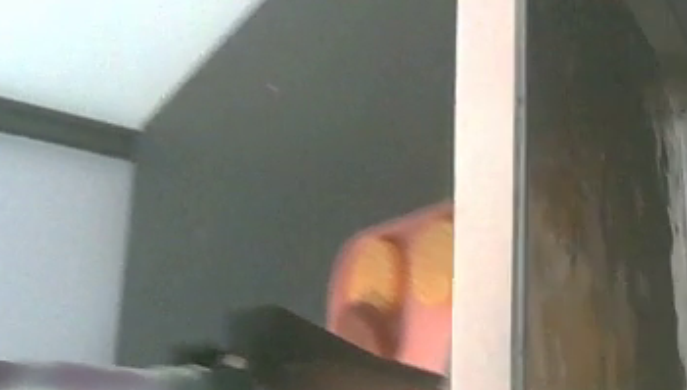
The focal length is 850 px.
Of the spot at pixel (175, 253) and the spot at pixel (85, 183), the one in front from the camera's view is the spot at pixel (175, 253).
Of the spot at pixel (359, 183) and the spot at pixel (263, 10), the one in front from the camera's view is the spot at pixel (359, 183).
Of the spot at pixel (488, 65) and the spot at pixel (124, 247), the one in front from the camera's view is the spot at pixel (488, 65).
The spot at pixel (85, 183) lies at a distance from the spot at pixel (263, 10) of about 369 mm.
